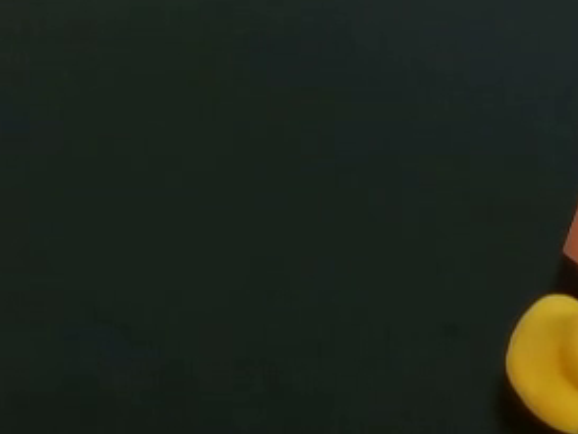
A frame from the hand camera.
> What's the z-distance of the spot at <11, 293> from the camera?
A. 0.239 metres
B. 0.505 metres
B. 0.505 metres
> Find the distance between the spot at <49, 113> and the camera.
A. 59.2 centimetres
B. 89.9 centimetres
A. 59.2 centimetres
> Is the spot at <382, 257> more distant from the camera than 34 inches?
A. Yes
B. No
B. No
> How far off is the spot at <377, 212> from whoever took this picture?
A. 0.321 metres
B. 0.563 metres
B. 0.563 metres
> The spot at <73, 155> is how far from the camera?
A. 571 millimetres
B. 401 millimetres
A. 571 millimetres
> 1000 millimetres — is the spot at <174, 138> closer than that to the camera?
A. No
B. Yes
B. Yes
